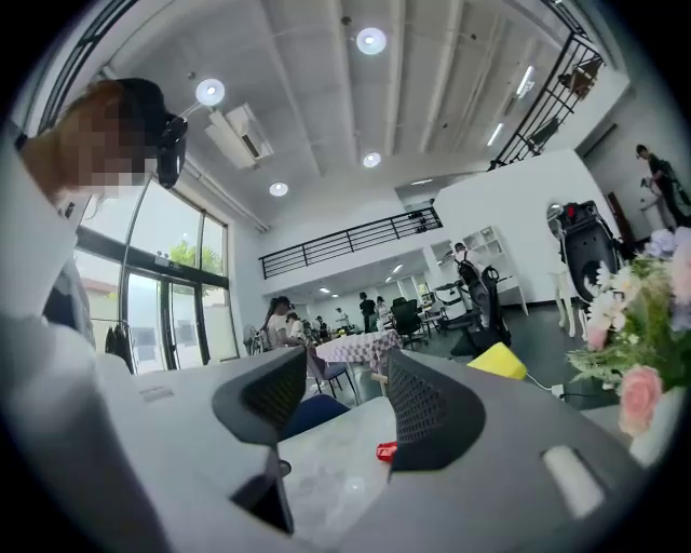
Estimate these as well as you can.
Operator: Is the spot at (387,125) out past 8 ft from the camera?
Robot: Yes.
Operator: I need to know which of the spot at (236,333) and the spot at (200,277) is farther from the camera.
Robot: The spot at (236,333).
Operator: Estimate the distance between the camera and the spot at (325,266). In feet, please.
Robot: About 15.8 ft.
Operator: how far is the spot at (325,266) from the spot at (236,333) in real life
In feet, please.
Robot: About 9.9 ft.
